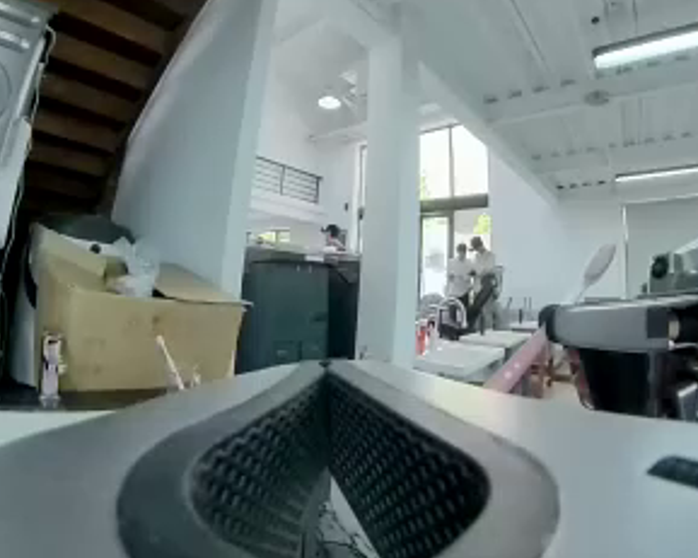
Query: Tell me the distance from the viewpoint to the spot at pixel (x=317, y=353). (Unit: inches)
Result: Approx. 77.6 inches
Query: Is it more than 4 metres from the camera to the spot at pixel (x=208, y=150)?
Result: Nope
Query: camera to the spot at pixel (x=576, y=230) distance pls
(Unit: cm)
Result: Approx. 472.4 centimetres
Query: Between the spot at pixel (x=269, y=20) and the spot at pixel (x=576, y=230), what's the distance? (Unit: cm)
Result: Approx. 488.3 centimetres
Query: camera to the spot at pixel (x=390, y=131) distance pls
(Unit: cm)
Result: Approx. 196.5 centimetres
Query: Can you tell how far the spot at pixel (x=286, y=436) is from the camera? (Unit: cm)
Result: Approx. 9.5 centimetres
